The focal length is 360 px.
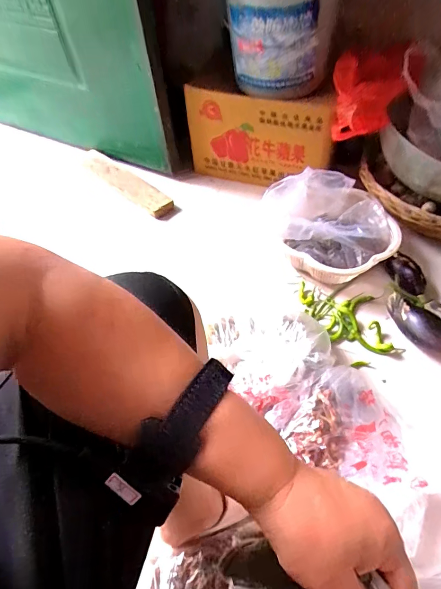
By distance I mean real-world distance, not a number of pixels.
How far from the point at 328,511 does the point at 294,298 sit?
0.615 m

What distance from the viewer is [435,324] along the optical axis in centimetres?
70.4

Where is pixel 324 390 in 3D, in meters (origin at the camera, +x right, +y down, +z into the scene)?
(0.172, 0.159, 0.600)

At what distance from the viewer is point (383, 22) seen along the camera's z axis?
2.473ft

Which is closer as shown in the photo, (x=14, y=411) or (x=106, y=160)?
(x=14, y=411)

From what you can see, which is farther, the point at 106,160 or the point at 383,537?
the point at 106,160

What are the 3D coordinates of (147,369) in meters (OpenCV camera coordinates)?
(-0.043, 0.045, 0.217)

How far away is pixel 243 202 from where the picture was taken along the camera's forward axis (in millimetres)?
980

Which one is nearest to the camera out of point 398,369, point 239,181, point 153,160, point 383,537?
point 383,537

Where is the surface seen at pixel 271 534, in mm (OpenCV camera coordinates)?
(30, 138, 209)

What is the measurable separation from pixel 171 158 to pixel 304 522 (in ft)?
3.432

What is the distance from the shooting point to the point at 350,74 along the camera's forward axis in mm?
793

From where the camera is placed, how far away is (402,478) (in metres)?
0.526

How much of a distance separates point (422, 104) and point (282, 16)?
34.4 cm

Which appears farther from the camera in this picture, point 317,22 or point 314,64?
point 314,64

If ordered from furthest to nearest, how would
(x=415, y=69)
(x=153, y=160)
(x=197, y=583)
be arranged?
(x=153, y=160)
(x=415, y=69)
(x=197, y=583)

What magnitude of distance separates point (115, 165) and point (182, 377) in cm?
105.0

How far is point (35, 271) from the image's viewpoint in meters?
0.202

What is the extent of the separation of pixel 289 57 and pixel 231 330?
1.866 ft

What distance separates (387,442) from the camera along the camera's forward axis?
0.576m

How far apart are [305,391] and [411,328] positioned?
268 mm

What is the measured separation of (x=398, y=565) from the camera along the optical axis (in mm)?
213

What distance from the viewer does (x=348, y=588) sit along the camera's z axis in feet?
0.677
